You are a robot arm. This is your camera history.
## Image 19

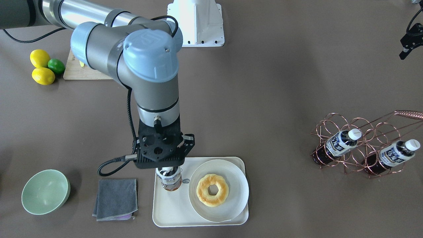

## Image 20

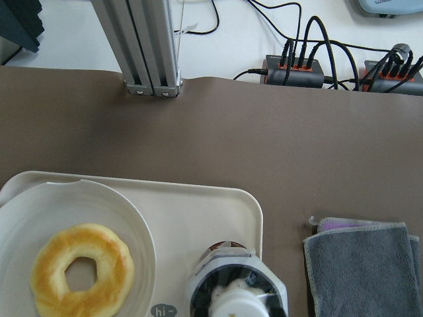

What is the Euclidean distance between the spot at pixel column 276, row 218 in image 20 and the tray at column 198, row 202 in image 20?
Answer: roughly 98 mm
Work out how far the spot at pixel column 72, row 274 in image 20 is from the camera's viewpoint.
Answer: roughly 335 mm
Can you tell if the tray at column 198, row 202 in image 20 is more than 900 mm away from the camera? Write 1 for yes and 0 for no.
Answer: 0
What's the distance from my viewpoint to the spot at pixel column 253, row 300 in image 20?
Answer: roughly 191 mm
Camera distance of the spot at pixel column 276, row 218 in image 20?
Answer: roughly 371 mm
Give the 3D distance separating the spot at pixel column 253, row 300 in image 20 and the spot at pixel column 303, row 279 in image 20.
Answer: roughly 188 mm
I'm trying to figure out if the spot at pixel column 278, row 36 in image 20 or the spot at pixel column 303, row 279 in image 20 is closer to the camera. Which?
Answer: the spot at pixel column 303, row 279 in image 20
